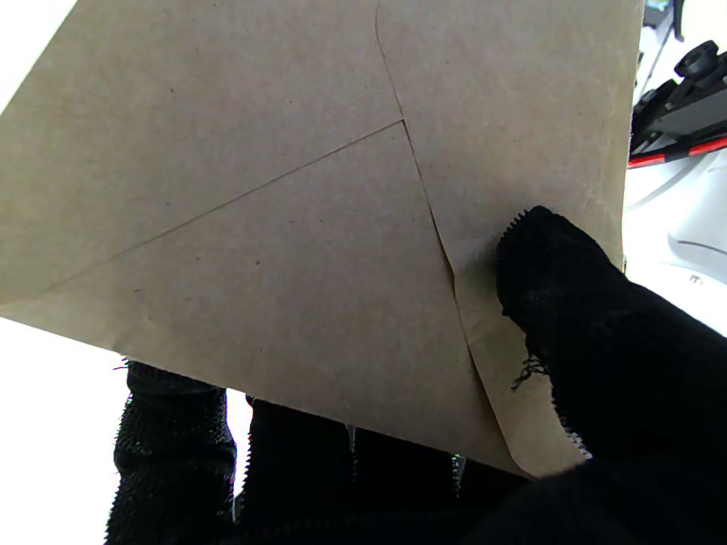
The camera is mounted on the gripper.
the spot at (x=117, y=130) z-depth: 7.8 centimetres
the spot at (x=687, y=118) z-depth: 18.5 centimetres
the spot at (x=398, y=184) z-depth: 9.7 centimetres
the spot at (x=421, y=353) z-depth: 9.3 centimetres
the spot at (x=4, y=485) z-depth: 37.0 centimetres
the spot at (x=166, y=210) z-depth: 8.1 centimetres
